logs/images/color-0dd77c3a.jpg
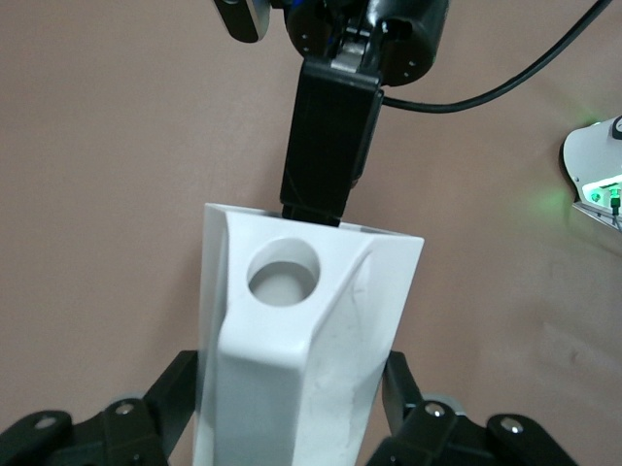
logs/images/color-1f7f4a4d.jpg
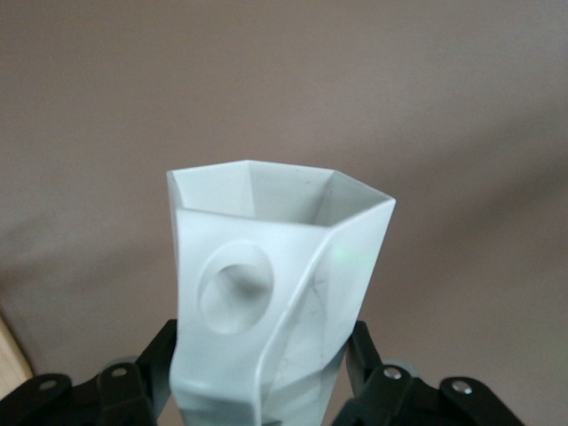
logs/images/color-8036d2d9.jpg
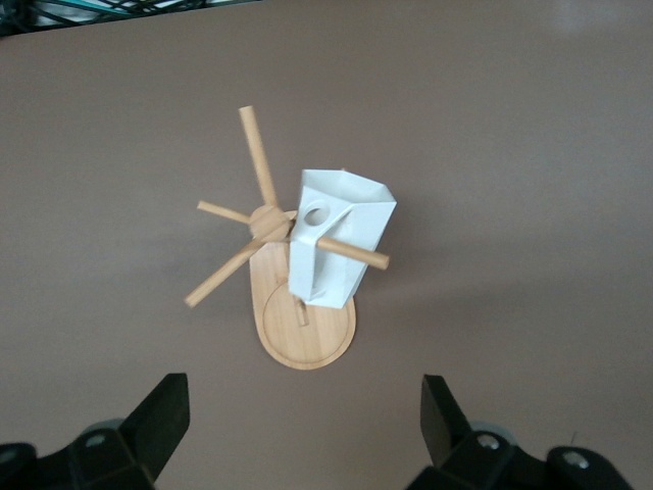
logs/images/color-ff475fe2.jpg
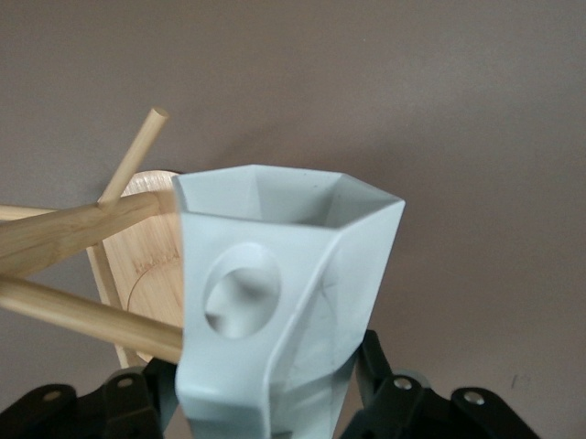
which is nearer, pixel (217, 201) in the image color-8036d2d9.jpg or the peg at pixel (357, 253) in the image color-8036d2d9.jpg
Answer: peg at pixel (357, 253) in the image color-8036d2d9.jpg
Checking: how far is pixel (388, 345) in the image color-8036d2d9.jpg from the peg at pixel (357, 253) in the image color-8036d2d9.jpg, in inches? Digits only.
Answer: 12.5
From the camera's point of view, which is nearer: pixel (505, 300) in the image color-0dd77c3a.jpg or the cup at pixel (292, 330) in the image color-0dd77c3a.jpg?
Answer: cup at pixel (292, 330) in the image color-0dd77c3a.jpg
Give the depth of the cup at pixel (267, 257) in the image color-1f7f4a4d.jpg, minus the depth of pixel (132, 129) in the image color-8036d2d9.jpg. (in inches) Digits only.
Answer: -16.9
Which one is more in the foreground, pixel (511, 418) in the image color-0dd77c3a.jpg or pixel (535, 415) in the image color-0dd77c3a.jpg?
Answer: pixel (511, 418) in the image color-0dd77c3a.jpg
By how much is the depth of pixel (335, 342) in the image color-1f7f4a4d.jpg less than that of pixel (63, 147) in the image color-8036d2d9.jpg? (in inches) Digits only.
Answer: 15.7
